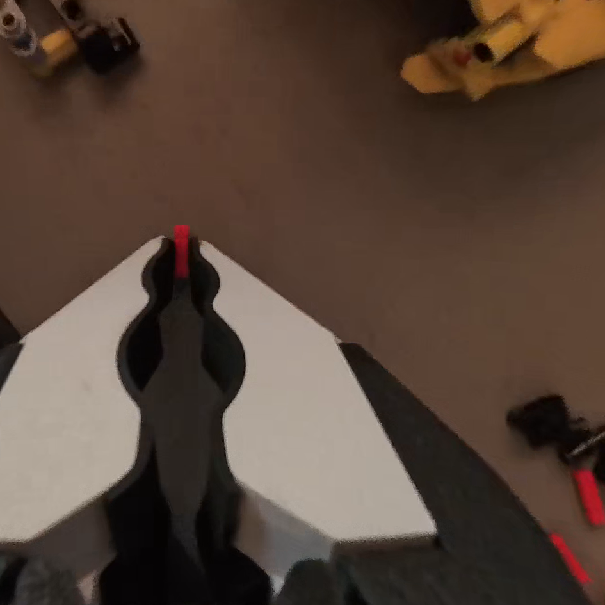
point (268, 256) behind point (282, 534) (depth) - 8.7 centimeters
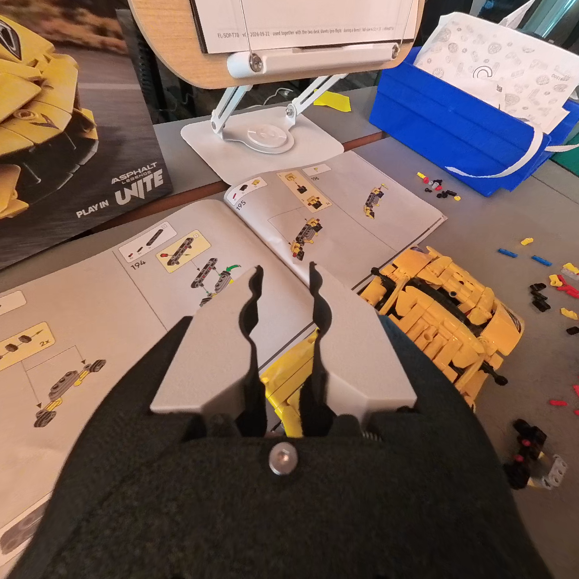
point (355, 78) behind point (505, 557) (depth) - 204.0 centimeters
